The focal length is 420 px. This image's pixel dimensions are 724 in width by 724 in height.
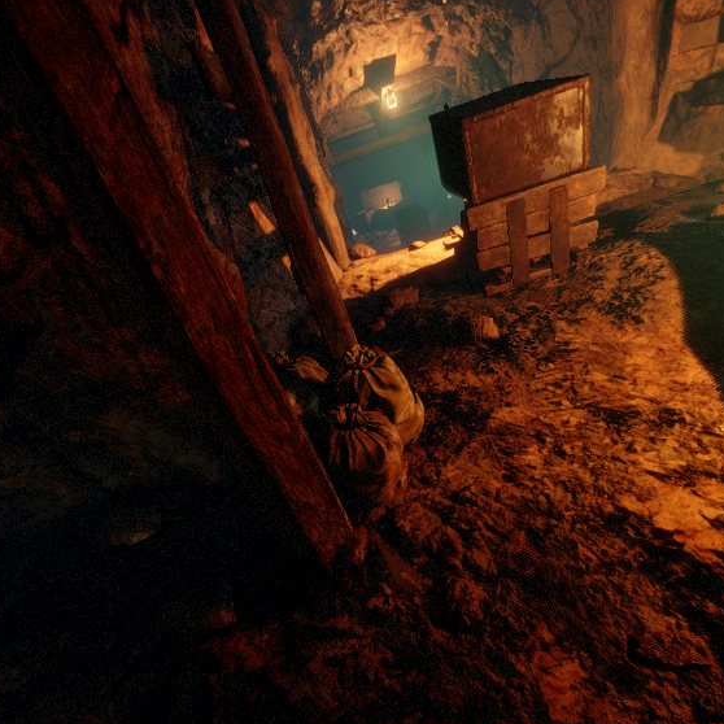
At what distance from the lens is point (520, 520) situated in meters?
1.99

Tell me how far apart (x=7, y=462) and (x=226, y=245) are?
7.61ft

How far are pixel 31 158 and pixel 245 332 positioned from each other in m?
1.32

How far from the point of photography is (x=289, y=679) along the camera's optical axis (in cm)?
171

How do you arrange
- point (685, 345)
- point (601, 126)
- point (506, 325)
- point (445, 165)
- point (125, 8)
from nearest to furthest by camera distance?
1. point (125, 8)
2. point (685, 345)
3. point (506, 325)
4. point (445, 165)
5. point (601, 126)

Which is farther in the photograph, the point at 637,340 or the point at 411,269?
the point at 411,269

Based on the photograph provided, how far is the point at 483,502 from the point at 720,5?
5445 millimetres

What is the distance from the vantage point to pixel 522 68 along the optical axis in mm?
8868

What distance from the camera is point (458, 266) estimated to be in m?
5.17

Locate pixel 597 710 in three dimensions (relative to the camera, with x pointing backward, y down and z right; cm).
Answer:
(-131, 115, 77)

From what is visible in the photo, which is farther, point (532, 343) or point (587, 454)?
point (532, 343)

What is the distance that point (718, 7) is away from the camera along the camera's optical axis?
4.25 m

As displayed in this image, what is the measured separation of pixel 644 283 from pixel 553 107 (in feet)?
5.22

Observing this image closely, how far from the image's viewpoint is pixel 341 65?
935 centimetres

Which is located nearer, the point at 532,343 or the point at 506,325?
the point at 532,343

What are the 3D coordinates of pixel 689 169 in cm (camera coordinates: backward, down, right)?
(-497, -221, 380)

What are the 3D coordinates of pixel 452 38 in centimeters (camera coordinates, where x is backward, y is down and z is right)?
(-972, -722, 202)

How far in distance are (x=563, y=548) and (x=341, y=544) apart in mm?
1013

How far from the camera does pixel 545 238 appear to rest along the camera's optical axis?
3895mm

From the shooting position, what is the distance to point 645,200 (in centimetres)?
500

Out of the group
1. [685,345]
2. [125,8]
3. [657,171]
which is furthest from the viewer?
[657,171]

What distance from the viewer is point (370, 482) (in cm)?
209

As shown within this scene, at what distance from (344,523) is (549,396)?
160 cm
